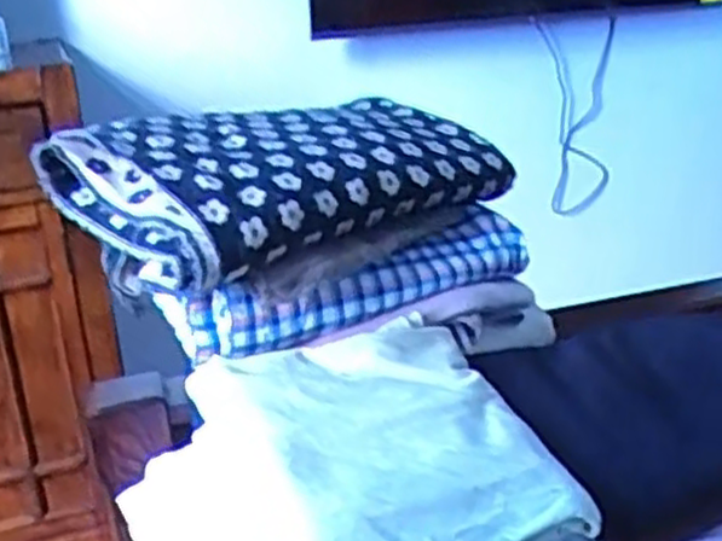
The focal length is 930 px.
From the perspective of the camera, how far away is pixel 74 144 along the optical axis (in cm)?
68.2

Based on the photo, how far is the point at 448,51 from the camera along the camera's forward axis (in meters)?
2.21

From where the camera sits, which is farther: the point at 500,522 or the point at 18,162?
the point at 18,162

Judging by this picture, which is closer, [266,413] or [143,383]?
[266,413]

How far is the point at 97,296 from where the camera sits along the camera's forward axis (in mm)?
1405

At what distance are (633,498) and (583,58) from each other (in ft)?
4.80

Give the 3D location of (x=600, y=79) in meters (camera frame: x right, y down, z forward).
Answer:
(0.485, -0.388, 1.868)

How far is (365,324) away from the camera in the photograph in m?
0.68

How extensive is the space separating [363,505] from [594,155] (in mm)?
1771

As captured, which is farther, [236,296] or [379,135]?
[379,135]

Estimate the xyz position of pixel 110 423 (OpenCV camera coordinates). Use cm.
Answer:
(-22.2, 13.6, 82.4)

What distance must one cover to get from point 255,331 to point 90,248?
2.765ft

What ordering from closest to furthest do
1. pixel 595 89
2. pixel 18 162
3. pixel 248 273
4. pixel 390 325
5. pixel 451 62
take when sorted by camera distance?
pixel 248 273, pixel 390 325, pixel 18 162, pixel 595 89, pixel 451 62

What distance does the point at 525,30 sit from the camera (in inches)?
75.92

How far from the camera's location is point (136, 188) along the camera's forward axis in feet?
2.18

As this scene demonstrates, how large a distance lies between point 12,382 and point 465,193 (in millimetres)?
914

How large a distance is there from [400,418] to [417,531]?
0.10 metres

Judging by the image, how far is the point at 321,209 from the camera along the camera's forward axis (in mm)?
649

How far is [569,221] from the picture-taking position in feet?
7.70

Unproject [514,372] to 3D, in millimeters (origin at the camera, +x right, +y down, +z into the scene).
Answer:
(118, 78, 710)

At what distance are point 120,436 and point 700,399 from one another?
1.614ft

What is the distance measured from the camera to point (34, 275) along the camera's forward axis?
1.39 m

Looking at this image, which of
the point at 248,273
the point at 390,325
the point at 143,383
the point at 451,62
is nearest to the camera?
the point at 248,273
